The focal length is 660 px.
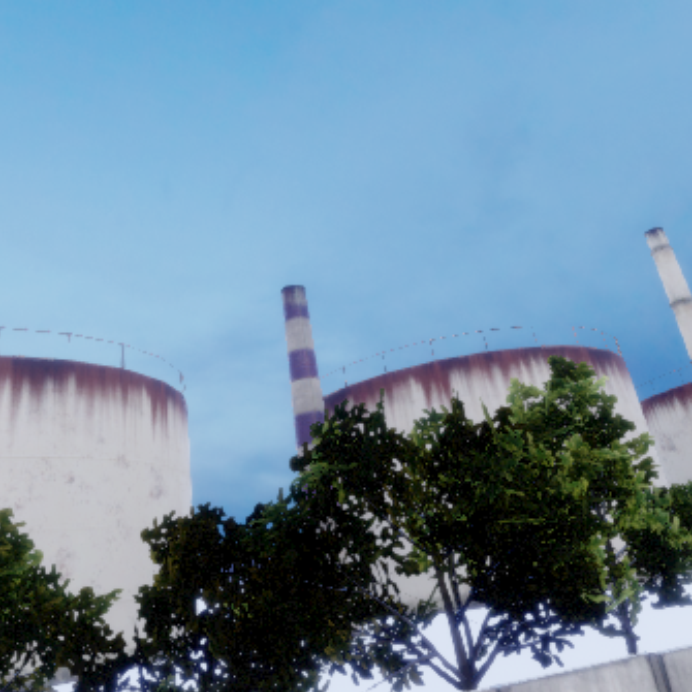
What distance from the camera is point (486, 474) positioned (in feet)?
41.3

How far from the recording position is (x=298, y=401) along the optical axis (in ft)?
252

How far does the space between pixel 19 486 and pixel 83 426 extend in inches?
346

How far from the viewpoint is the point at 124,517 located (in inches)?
2860

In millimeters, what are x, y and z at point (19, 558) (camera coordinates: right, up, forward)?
(-7854, -5024, 16078)

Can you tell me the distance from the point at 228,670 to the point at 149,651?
7.24 ft

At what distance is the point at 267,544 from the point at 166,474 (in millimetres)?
72432

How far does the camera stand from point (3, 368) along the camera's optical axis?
2658 inches

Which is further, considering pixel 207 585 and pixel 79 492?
pixel 79 492

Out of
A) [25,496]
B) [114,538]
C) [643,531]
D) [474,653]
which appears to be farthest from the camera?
[114,538]

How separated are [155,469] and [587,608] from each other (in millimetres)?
71840

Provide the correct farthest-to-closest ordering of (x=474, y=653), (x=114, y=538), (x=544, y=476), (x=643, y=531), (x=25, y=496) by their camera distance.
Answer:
(x=114, y=538) > (x=25, y=496) > (x=643, y=531) > (x=474, y=653) > (x=544, y=476)

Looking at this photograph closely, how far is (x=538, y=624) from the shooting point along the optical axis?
15.5 metres

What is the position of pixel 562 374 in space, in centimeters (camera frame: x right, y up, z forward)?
(670, -82, 2144)

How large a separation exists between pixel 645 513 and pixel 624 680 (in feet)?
30.1

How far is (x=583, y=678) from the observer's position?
11.2 meters

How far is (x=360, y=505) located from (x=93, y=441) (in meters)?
64.5

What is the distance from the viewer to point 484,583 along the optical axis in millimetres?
13828

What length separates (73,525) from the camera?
67.6m

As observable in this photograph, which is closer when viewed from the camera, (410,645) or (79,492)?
(410,645)

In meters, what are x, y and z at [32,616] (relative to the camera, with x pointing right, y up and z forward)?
(-6.84, -5.78, 14.72)

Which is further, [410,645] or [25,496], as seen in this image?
[25,496]

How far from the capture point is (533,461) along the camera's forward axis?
14.0 metres
